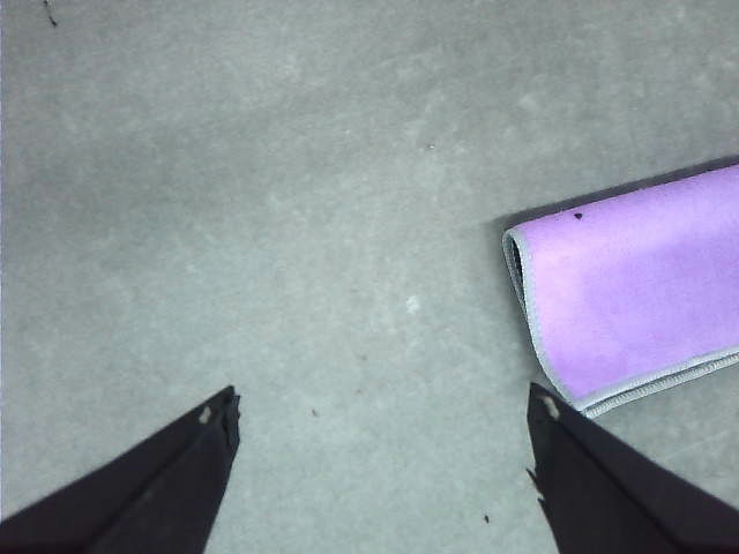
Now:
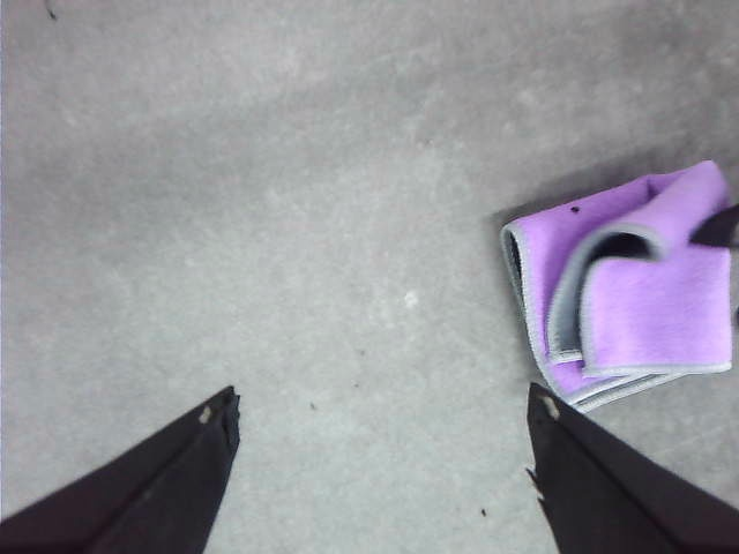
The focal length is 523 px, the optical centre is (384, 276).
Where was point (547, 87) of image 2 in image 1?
[548, 91]
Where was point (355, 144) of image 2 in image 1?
[355, 149]
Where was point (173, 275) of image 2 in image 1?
[174, 281]
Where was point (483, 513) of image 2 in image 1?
[486, 519]
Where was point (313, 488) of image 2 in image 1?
[315, 495]
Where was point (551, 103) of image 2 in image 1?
[552, 107]
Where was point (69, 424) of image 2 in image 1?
[69, 431]
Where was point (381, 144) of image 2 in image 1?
[382, 149]
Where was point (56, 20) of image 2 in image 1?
[56, 27]
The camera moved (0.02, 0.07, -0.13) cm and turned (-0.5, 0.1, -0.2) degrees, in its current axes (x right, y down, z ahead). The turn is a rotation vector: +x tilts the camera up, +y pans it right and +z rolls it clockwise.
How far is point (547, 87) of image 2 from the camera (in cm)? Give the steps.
Same point in image 1: (548, 91)
Lens distortion: small
Corrected for the turn = (548, 91) rotated by (0.5, -0.1, 0.2) degrees = (548, 87)
Parallax in x = 548 - 547 = 1 px, too small to triangulate
Depth by eye ≈ 33.4 cm
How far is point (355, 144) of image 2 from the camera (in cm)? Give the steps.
Same point in image 1: (355, 149)
Lens distortion: small
Corrected for the turn = (355, 149) rotated by (0.5, -0.1, 0.2) degrees = (354, 144)
Parallax in x = 354 - 355 = -1 px, too small to triangulate
Depth by eye ≈ 31.6 cm
